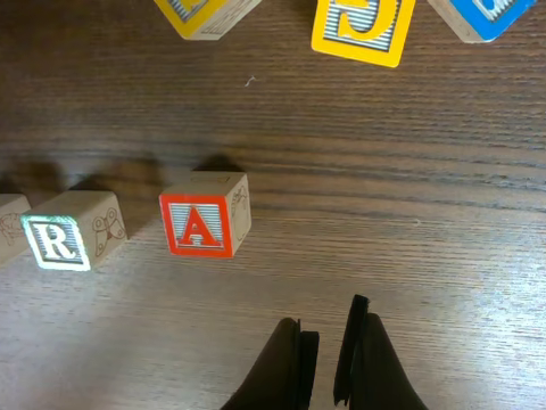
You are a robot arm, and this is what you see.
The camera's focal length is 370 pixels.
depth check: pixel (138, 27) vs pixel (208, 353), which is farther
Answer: pixel (208, 353)
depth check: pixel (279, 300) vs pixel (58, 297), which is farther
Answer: pixel (58, 297)
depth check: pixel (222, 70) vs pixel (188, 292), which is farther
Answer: pixel (188, 292)
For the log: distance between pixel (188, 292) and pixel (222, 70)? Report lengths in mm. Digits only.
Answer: 126
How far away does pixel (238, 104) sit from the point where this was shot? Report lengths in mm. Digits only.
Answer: 168
